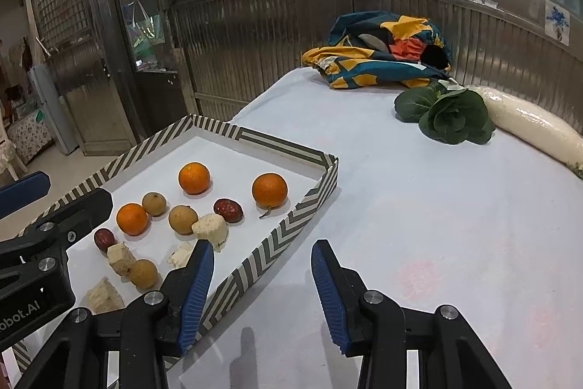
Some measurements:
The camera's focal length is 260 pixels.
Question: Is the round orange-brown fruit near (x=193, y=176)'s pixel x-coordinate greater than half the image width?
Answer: no

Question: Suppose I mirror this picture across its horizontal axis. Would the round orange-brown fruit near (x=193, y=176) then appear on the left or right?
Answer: left

